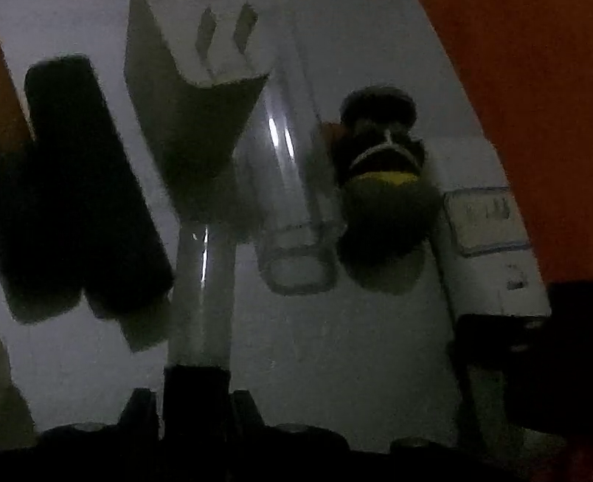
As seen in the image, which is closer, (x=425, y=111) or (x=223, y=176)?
(x=223, y=176)

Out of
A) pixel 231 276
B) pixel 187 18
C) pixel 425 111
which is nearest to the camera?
pixel 187 18

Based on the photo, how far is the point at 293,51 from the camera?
234mm

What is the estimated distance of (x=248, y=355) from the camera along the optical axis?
7.25 inches

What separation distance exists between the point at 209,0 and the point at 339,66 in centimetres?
9.4

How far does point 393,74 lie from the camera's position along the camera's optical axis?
0.254 meters

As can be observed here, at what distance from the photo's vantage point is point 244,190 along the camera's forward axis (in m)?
0.202

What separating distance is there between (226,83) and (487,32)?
0.815ft

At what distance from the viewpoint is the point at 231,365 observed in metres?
0.180

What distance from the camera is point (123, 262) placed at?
0.167m

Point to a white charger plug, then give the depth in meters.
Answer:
[193, 72], 0.154 meters

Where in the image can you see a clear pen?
(200, 279)

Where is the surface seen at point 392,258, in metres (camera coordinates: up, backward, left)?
(-0.007, -0.212, -0.037)

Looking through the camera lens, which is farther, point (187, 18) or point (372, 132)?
point (372, 132)

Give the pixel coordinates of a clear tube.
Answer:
[285, 161]

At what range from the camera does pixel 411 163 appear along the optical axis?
0.199m

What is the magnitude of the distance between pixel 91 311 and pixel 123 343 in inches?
0.59

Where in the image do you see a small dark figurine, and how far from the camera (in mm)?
[381,161], 198 mm

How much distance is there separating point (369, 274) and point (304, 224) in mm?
33

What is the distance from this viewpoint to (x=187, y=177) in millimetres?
197

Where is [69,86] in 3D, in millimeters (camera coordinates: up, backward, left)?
(55, -177, 78)

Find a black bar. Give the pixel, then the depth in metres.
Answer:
[90, 176], 0.169 metres
